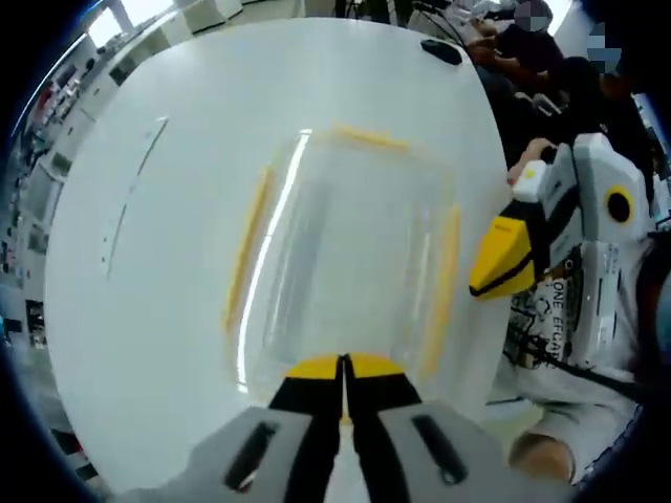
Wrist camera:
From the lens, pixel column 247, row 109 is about 25 cm away.
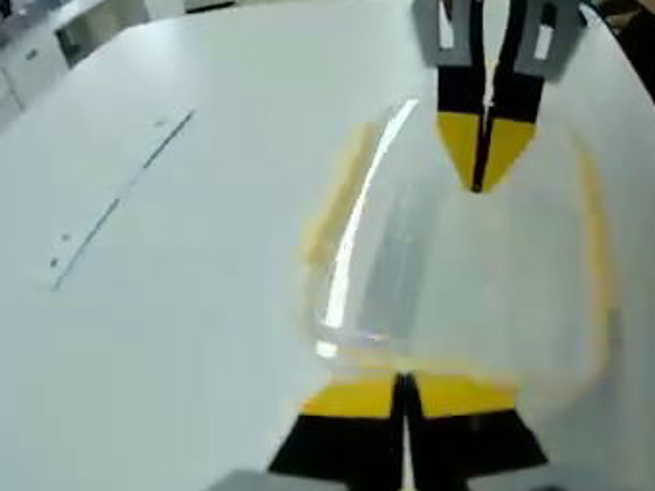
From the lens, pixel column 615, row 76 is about 38 cm away.
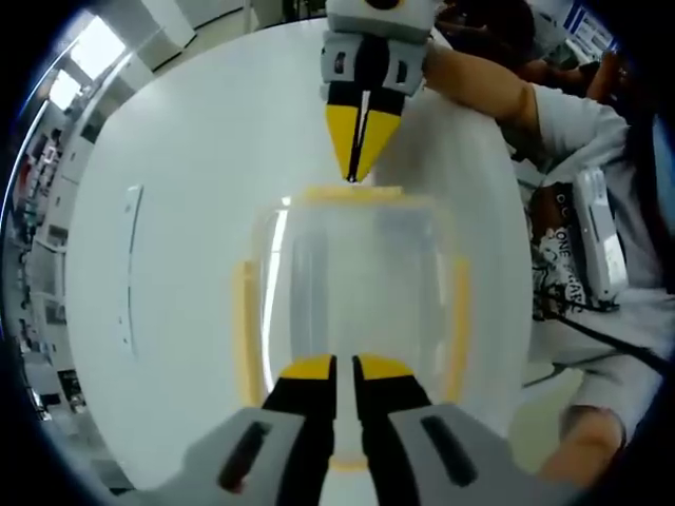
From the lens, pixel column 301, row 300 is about 20 cm away.
